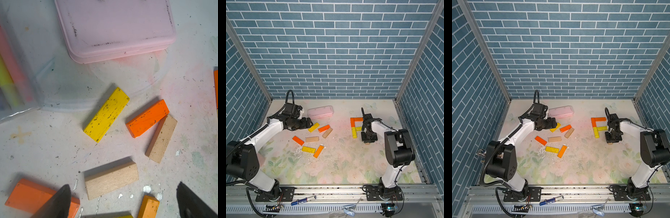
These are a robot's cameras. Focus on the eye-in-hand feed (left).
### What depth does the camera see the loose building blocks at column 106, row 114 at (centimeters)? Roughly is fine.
Roughly 20 centimeters.

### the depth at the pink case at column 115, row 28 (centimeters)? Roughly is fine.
Roughly 20 centimeters.

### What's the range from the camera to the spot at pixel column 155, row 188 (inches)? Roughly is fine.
Roughly 9 inches.

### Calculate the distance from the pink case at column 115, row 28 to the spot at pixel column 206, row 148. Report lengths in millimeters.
Roughly 311 millimeters.

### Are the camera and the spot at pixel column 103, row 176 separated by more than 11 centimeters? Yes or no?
Yes.

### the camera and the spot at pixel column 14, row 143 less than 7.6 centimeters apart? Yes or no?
No.

